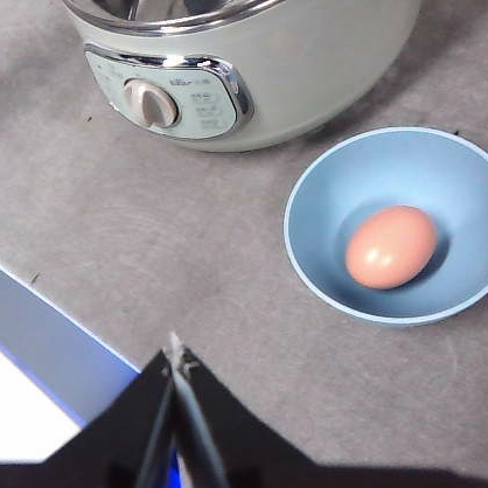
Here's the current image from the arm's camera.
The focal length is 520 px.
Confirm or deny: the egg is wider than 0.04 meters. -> Yes.
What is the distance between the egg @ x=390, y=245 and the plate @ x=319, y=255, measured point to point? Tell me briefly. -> About 0.044 meters.
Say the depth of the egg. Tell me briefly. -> 0.306 meters or so.
